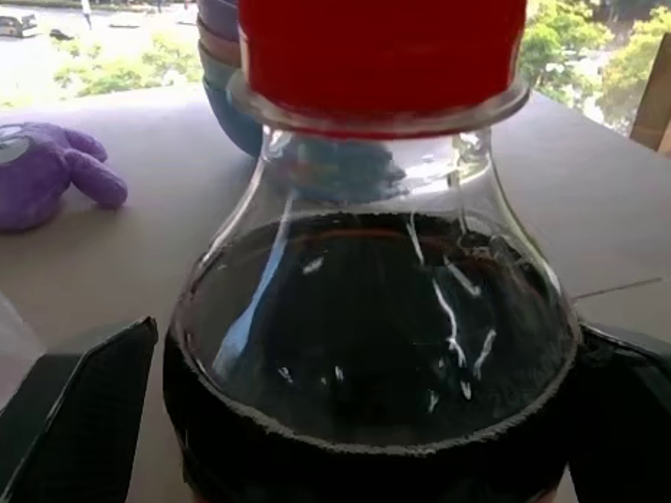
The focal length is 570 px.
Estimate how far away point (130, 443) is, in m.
0.084
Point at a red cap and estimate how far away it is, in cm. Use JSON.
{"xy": [366, 22], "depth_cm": 5.6}
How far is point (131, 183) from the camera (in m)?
0.424
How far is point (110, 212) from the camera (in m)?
0.388
